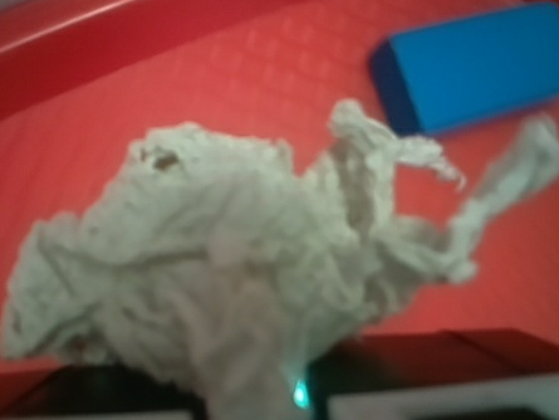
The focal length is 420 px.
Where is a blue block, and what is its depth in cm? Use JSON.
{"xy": [480, 63], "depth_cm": 11.3}
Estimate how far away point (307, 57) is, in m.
0.12
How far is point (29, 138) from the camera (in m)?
0.11
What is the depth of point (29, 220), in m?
0.11
